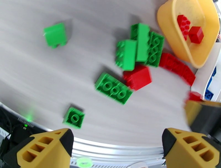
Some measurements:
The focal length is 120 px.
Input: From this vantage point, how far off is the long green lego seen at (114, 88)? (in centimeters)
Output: I'd estimate 20.4 cm.
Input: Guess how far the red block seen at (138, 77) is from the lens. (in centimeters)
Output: Close to 19.8 cm.
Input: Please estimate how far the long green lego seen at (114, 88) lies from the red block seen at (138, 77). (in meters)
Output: About 0.046 m.
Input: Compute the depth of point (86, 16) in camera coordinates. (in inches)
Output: Its depth is about 6.8 in.
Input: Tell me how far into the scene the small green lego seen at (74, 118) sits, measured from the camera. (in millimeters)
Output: The camera is 200 mm from the small green lego seen at (74, 118).
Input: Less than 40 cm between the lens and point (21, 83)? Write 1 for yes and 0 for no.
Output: 1
